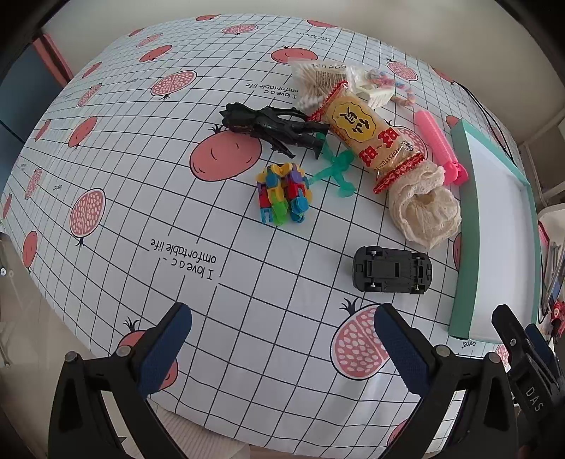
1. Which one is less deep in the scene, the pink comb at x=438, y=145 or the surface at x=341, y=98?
Comparing how far the pink comb at x=438, y=145 and the surface at x=341, y=98 are from the camera, the nearer is the surface at x=341, y=98.
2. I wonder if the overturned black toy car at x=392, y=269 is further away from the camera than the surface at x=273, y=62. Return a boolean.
False
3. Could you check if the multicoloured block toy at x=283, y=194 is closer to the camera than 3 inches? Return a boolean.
False
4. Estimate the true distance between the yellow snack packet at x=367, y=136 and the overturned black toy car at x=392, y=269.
The real-world distance between the yellow snack packet at x=367, y=136 and the overturned black toy car at x=392, y=269 is approximately 4.3 inches.
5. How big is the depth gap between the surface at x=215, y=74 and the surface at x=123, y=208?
In this image, the surface at x=215, y=74 is behind the surface at x=123, y=208 by roughly 1.8 inches.
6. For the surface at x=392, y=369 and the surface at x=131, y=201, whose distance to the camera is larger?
Of the two, the surface at x=392, y=369 and the surface at x=131, y=201, the farther is the surface at x=131, y=201.
